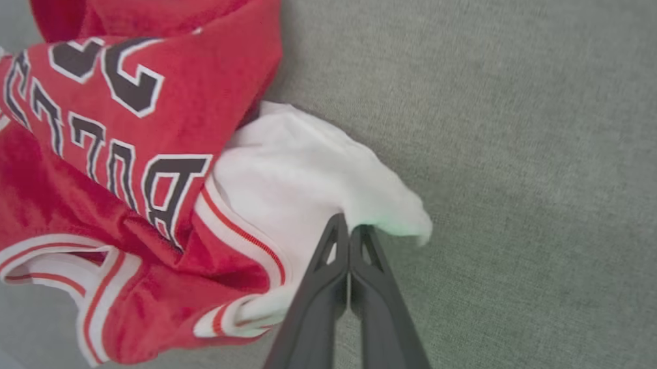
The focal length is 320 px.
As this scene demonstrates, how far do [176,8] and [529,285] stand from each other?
240 mm

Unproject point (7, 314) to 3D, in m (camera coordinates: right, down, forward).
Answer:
(-0.255, 0.104, 0.260)

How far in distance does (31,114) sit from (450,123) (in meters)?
0.240

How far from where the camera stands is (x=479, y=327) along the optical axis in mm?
156

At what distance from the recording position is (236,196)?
0.153 meters

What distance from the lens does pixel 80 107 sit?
166mm

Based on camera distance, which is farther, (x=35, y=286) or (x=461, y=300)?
(x=35, y=286)

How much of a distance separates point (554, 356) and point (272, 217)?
0.478 ft

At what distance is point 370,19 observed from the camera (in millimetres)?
195

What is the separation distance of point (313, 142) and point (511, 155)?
103 millimetres

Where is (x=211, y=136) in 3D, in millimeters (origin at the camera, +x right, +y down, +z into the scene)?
(-56, -23, 155)

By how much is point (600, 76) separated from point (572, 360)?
0.143 m

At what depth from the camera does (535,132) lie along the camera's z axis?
0.161 m

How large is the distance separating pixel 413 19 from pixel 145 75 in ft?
0.493

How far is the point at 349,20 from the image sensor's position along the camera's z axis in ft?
0.649

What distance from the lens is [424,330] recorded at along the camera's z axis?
16.3 centimetres

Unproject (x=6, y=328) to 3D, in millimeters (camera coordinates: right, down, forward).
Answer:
(-257, 115, 261)

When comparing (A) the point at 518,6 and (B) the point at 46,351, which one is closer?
(A) the point at 518,6

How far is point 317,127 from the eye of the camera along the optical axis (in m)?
0.148

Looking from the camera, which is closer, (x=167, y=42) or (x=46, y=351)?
(x=167, y=42)

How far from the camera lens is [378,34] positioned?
0.191 metres
